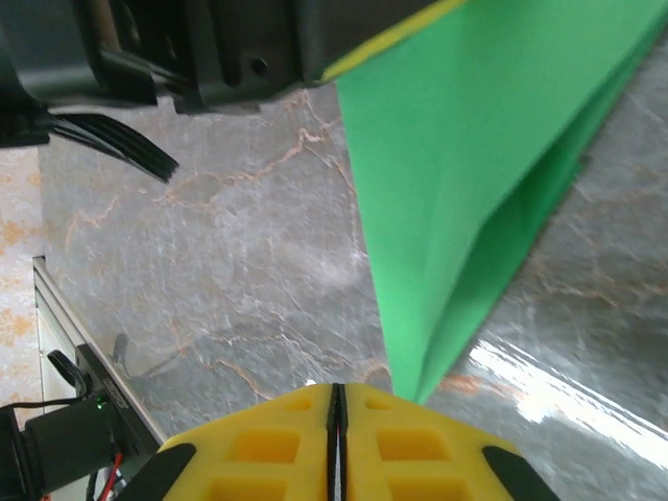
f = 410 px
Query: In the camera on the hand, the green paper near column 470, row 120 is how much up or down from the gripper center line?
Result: 5.4 cm up
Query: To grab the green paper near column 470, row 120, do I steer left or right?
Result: right
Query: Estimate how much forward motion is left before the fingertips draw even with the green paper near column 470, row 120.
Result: 5.0 cm
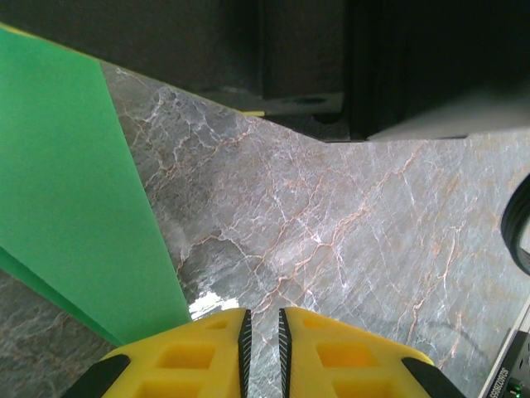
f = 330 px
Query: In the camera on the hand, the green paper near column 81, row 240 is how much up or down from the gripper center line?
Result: 3.0 cm up
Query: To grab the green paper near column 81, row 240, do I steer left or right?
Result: left
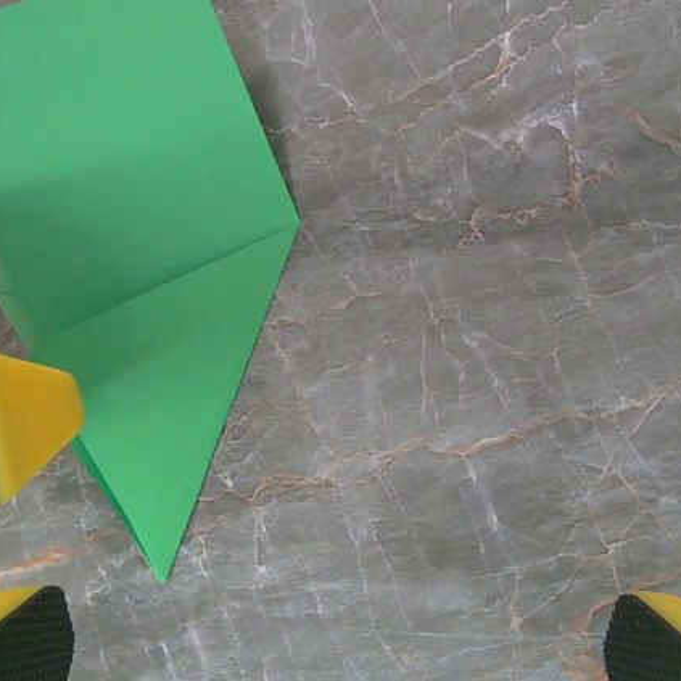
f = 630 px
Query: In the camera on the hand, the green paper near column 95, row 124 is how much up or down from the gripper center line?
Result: 5.9 cm up
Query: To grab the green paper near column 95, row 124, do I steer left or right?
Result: left
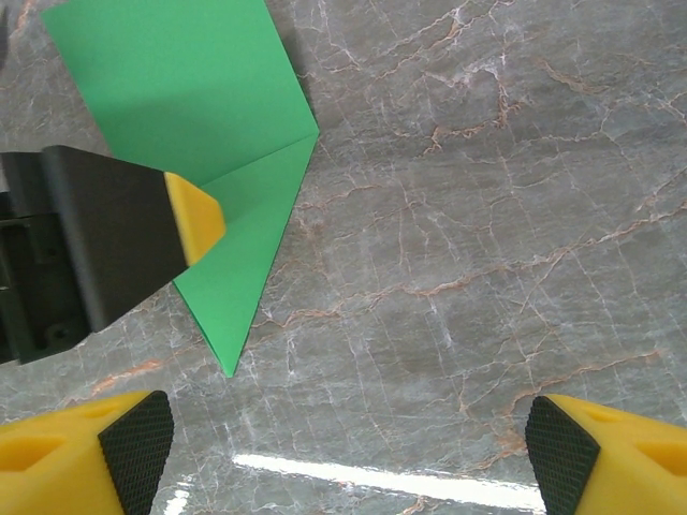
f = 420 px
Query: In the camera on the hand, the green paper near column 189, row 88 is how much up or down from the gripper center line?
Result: 5.6 cm up
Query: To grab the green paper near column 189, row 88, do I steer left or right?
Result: left
